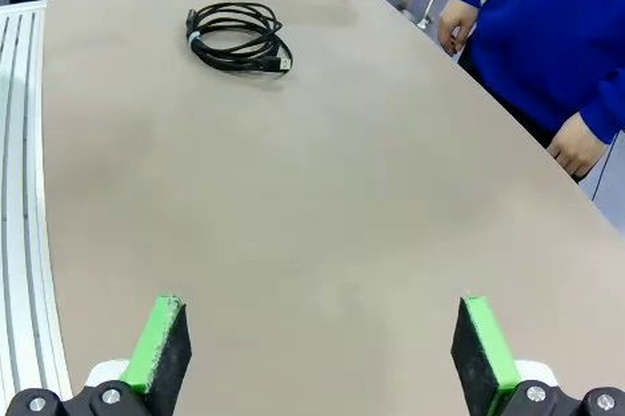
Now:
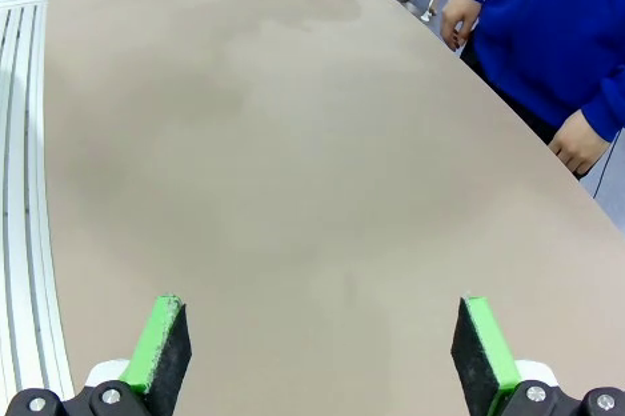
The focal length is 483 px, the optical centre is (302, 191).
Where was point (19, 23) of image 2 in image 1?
[17, 30]
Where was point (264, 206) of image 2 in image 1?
[262, 209]
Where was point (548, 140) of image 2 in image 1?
[546, 144]
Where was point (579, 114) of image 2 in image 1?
[577, 116]
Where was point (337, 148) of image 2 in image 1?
[335, 152]
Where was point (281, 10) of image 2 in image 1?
[279, 16]
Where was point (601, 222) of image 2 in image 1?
[599, 224]
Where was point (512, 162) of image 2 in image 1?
[509, 165]
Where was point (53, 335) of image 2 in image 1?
[52, 340]
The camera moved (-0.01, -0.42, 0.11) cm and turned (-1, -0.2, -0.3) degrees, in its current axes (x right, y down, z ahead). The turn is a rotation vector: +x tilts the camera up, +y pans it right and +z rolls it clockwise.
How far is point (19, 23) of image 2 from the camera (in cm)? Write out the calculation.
In image 1: (17, 30)
Lens distortion: too large to triangulate
Depth by eye ≈ 82.0 cm
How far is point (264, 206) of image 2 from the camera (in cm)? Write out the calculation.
In image 1: (262, 209)
Lens distortion: small
Corrected for the turn = (262, 209) rotated by (1, 0.2, 0.3) degrees = (264, 200)
Disparity in y = 200 − 206 = -6 px, too small to triangulate
Depth by eye ≈ 42.6 cm
